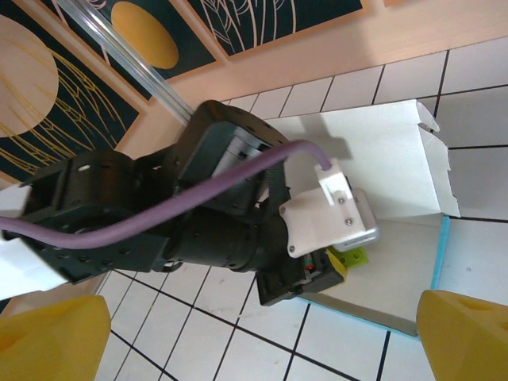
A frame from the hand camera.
remaining TCP advance to the paper box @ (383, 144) (centimeters): 21.8
hand lateral shift for the paper box (centimeters; use signs: + is right): +12.0
